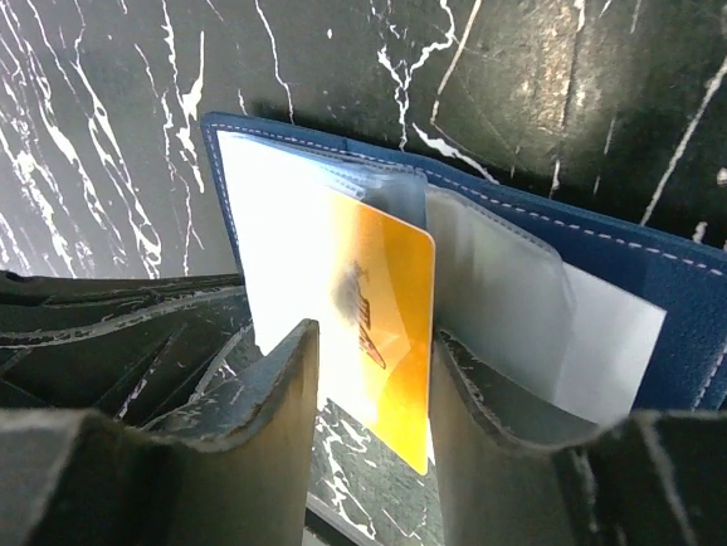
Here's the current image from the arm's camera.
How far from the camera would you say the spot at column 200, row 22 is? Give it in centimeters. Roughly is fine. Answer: Around 16 centimeters
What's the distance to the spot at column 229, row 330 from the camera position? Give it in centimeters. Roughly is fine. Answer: Around 19 centimeters
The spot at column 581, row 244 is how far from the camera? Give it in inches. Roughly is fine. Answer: Around 4 inches
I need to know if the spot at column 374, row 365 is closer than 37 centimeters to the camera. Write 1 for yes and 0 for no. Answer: 1
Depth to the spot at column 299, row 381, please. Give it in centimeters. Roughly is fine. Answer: Around 11 centimeters
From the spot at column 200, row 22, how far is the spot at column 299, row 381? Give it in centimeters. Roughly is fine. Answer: Around 12 centimeters
